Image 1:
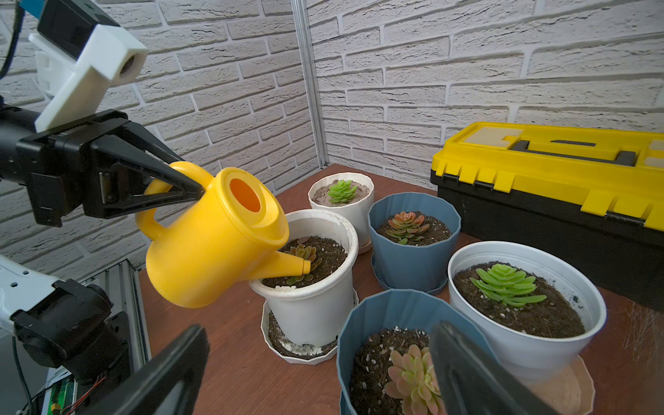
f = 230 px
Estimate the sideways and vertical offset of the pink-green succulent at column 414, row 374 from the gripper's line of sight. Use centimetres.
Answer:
right by 8.6 and down by 14.0
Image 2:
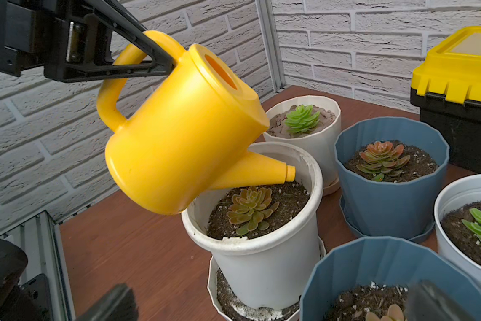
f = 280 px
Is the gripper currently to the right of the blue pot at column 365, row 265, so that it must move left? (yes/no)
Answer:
No
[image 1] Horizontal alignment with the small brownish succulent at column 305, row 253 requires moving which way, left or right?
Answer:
left
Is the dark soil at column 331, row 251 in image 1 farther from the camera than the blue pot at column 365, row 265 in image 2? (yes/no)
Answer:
Yes
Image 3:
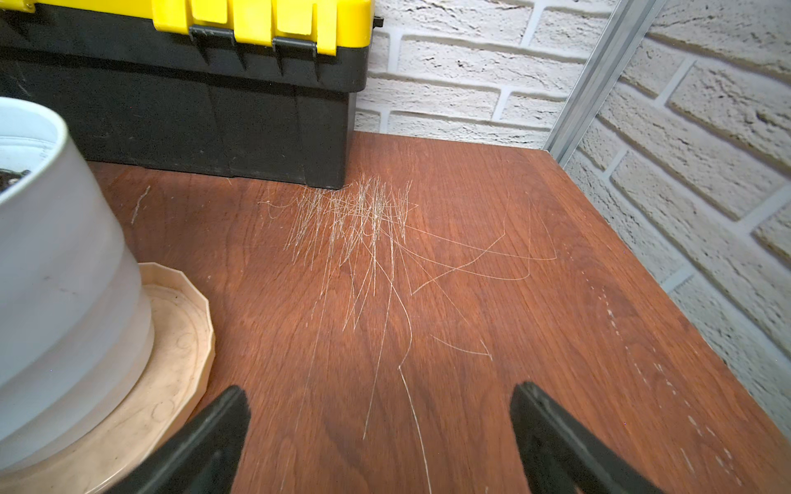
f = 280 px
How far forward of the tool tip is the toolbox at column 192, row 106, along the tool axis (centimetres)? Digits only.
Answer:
22.4
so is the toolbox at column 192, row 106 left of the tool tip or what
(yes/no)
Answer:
Yes
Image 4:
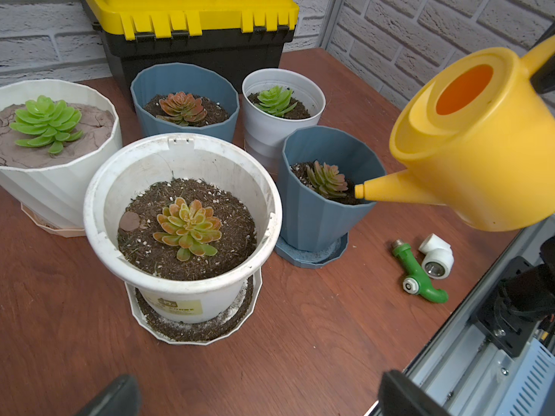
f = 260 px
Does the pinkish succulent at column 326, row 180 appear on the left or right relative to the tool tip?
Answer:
right
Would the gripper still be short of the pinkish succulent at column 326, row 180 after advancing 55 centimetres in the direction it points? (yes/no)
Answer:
No
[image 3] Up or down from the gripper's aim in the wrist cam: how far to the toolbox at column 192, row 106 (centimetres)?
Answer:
up by 7.8
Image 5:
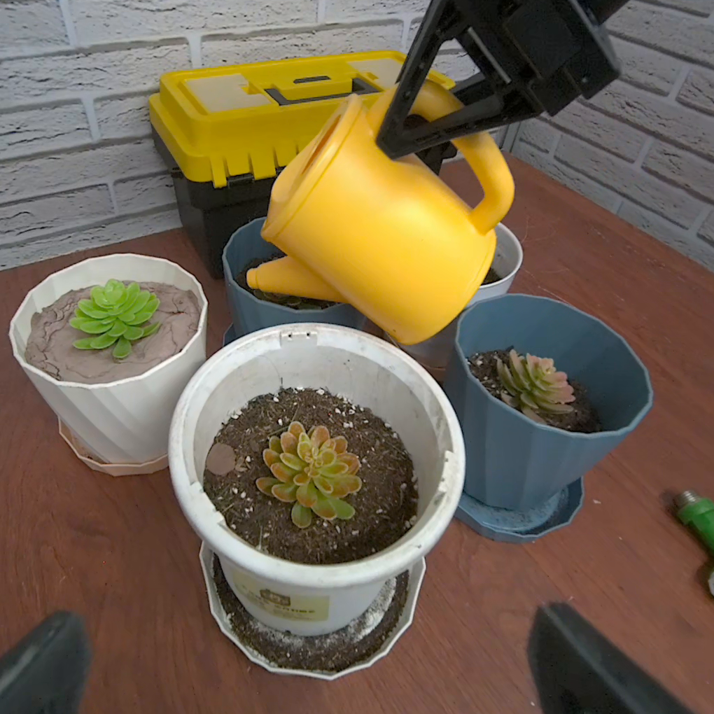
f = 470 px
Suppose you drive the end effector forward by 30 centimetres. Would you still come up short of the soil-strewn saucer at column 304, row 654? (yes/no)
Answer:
No
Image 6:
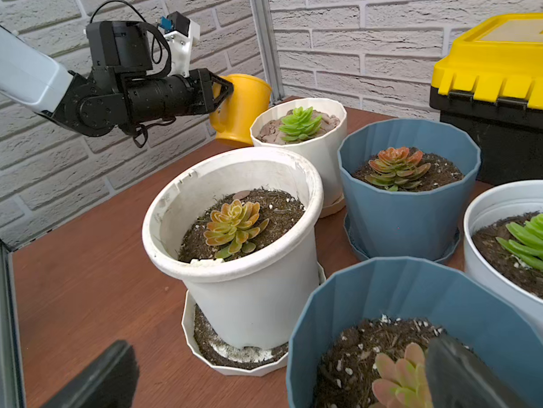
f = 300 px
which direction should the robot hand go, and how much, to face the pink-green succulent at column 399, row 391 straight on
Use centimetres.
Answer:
right by 6.4 and down by 8.5
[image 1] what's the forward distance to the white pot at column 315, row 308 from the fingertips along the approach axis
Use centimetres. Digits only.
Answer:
14.7
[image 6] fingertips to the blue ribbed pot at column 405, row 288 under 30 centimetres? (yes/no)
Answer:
Yes
